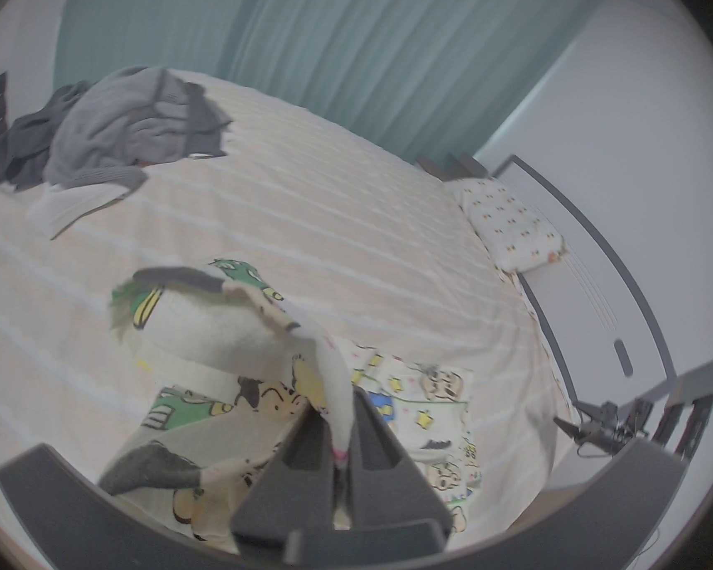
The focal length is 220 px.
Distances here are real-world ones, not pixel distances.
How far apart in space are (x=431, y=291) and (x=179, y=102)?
616 mm

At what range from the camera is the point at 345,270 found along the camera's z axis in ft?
1.102

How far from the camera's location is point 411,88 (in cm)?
97.1

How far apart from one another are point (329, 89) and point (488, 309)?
134.4 centimetres

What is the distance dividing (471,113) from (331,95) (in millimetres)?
969

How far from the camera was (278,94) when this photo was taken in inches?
35.92

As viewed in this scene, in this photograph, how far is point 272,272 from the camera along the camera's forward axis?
0.264m

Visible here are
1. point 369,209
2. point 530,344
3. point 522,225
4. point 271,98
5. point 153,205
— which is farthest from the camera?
point 522,225

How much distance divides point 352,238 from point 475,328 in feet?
1.106

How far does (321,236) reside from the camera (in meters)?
0.352

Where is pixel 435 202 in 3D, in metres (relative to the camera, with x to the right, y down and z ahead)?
(0.339, -0.345, 0.848)

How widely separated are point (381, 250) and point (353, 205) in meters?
0.135

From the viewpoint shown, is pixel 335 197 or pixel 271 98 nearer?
pixel 335 197

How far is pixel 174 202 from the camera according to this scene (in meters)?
0.233

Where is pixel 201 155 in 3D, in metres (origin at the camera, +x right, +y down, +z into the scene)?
(-0.288, -0.242, 0.301)

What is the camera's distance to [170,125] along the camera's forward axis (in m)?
0.229

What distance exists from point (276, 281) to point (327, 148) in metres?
0.569

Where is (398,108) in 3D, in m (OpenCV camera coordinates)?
(0.280, -1.080, 1.072)

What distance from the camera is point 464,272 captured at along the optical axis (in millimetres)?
591

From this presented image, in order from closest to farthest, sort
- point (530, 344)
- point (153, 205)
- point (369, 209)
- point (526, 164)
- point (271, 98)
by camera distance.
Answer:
point (153, 205), point (369, 209), point (530, 344), point (271, 98), point (526, 164)

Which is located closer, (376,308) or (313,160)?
(376,308)

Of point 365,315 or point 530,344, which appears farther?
point 530,344

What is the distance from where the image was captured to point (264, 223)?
0.993 feet
